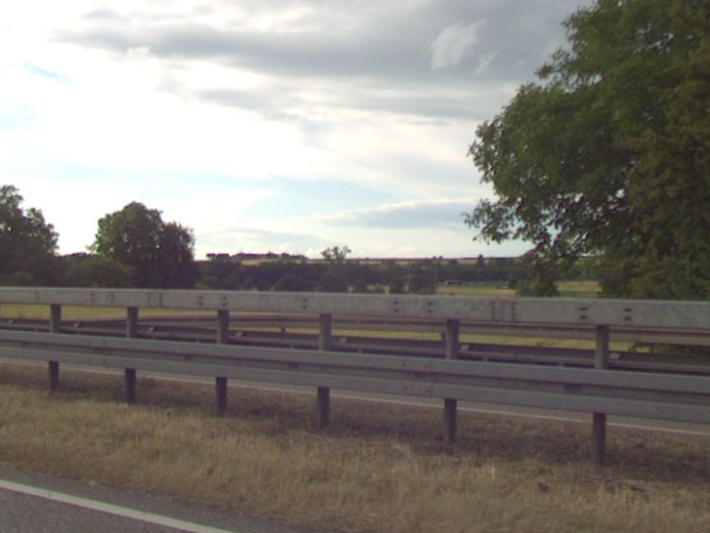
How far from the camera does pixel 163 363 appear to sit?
10.2 metres

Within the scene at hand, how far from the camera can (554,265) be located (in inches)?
1153

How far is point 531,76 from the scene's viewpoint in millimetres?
28007

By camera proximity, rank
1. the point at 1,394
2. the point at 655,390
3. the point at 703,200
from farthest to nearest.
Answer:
the point at 703,200
the point at 1,394
the point at 655,390

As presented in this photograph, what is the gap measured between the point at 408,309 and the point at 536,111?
1762 cm

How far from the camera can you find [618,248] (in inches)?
1030

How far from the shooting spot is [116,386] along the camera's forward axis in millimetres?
11895

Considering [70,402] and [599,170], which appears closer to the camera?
[70,402]

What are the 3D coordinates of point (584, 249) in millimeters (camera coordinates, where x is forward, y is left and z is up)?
(29133, -6211, 459)

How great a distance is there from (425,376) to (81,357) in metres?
4.28

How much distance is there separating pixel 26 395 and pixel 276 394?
277 centimetres

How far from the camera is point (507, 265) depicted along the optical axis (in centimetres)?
2940

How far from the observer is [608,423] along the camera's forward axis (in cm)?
946

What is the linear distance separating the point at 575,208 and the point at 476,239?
2.79 metres

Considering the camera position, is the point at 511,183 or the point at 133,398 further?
the point at 511,183

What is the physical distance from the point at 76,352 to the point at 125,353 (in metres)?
0.81

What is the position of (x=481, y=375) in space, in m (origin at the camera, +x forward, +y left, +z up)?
(8.23, -0.97, -0.83)

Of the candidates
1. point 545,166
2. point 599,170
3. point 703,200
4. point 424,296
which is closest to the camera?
point 424,296

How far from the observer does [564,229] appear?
2723 centimetres

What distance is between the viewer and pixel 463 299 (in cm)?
854

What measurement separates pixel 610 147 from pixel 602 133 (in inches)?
13.6

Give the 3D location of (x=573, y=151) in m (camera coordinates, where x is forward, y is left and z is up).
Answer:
(24.12, -4.92, 2.56)

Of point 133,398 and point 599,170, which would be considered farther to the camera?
point 599,170
